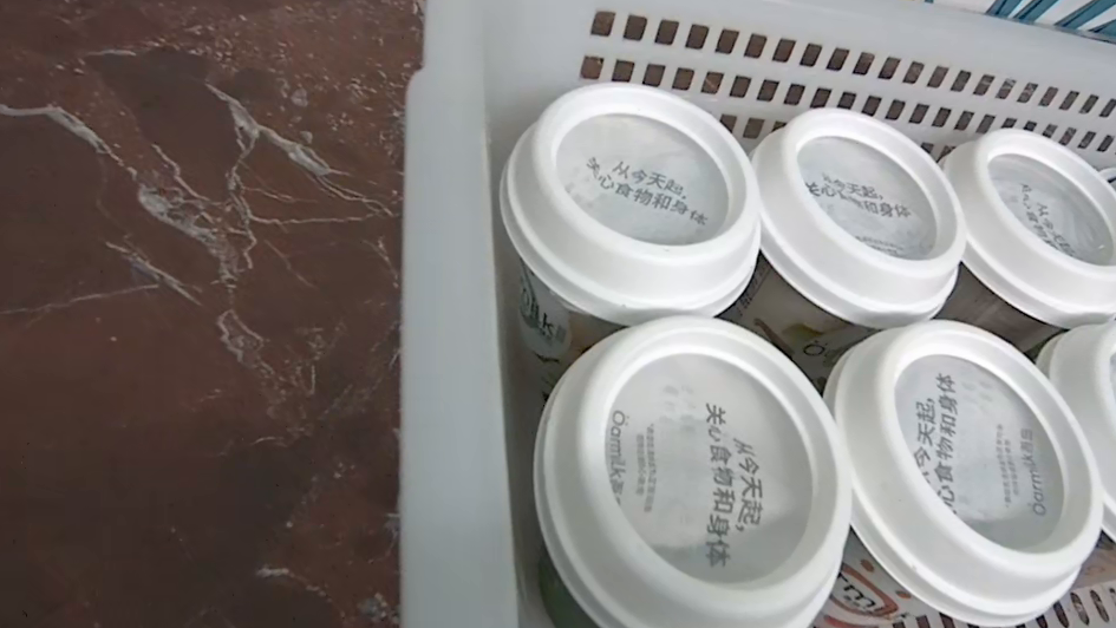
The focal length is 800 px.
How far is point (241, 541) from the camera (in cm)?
21.1
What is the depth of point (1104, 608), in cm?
28.1
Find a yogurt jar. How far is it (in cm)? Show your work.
Location: (690, 450)
Edges: (535, 494), (849, 494)
Size in the image = 849 - 535 = 314 px
Physical size: about 6.8 cm
Depth = focal length * physical size / size in the image = 800 * 6.8 / 314 = 17.3 cm
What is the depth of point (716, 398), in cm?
19.2
